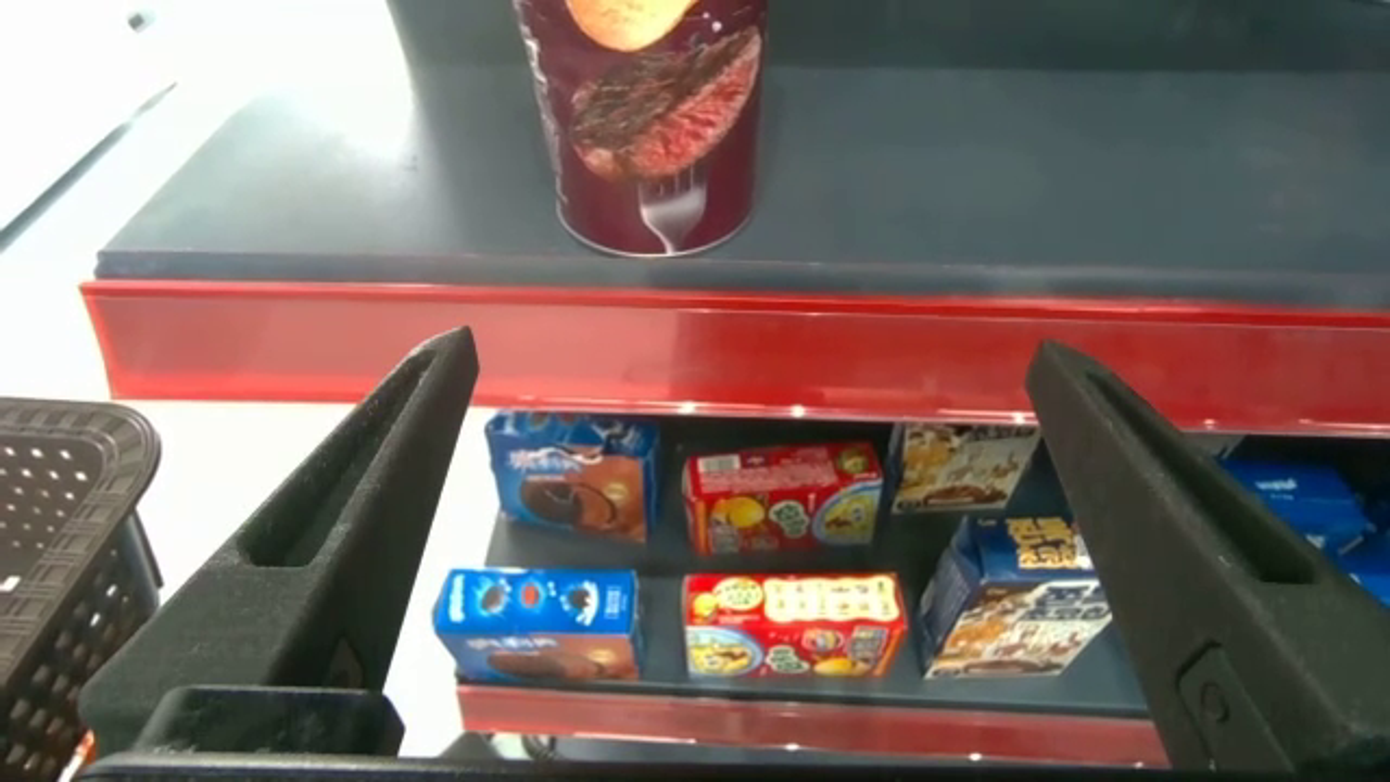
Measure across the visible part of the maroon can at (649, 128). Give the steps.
Actual size ~ 5.9 cm
Opposite edges: (544, 128), (756, 128)
Size in pixels = 756 - 544 = 212 px
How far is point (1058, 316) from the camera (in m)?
0.207
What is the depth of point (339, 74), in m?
0.298
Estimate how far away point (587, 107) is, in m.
0.183
